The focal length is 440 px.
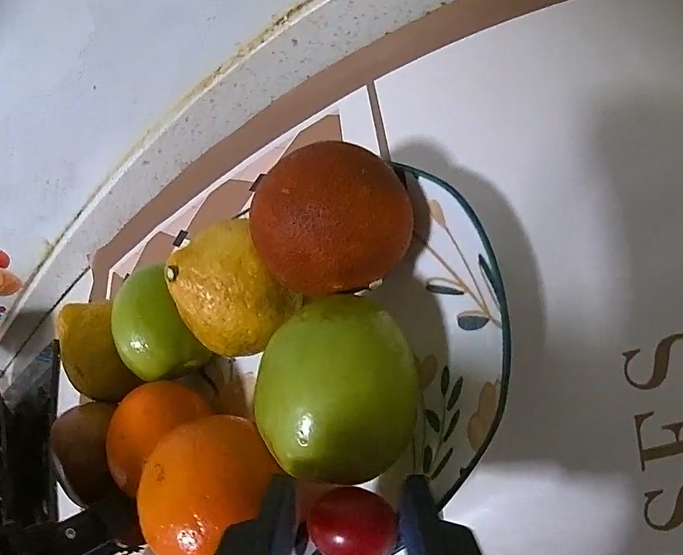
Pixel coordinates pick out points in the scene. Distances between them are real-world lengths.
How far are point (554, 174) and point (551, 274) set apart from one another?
0.04 metres

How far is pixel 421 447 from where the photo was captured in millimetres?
140

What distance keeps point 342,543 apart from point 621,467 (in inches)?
3.56

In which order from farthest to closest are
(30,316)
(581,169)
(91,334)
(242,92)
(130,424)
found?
1. (30,316)
2. (242,92)
3. (91,334)
4. (130,424)
5. (581,169)

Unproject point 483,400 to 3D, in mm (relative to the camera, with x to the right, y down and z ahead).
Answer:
(41, 34, 120)

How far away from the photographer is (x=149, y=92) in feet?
0.90

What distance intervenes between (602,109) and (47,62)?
31.1cm

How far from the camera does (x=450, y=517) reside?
13.5 cm

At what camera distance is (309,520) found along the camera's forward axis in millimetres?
120

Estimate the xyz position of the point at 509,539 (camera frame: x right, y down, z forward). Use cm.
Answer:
(5.7, 8.4, 12.0)

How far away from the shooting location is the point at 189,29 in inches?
9.18

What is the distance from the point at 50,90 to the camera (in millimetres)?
241

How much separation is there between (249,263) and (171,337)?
0.07 metres

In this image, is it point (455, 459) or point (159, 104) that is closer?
point (455, 459)

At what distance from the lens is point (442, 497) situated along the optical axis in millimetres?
113

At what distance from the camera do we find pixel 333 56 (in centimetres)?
25.6

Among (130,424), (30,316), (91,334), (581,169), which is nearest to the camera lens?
(581,169)

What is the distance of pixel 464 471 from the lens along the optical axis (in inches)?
4.37

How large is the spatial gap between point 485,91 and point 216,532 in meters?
0.21

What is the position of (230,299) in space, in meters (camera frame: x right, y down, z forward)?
(-0.041, 0.007, 0.162)

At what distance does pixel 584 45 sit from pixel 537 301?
12.9 cm

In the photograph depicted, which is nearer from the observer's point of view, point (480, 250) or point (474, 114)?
point (480, 250)

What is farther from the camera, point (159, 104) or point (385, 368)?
point (159, 104)
